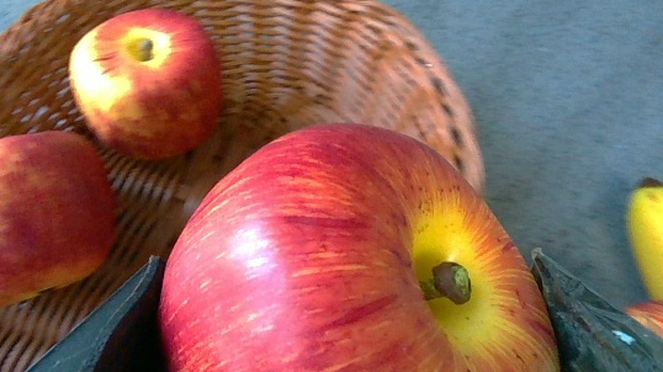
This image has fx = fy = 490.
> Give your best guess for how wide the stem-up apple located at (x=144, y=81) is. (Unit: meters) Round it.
Measured across, the stem-up apple located at (x=144, y=81) comes to 0.07 meters.
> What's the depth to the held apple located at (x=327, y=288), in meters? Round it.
The held apple located at (x=327, y=288) is at a depth of 0.07 meters.
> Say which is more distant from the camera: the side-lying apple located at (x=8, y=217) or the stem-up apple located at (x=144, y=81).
Of the side-lying apple located at (x=8, y=217) and the stem-up apple located at (x=144, y=81), the one with the larger depth is the stem-up apple.
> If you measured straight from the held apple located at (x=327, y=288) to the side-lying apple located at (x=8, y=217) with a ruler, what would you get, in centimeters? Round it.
Between the held apple located at (x=327, y=288) and the side-lying apple located at (x=8, y=217), the distance is 15 centimeters.
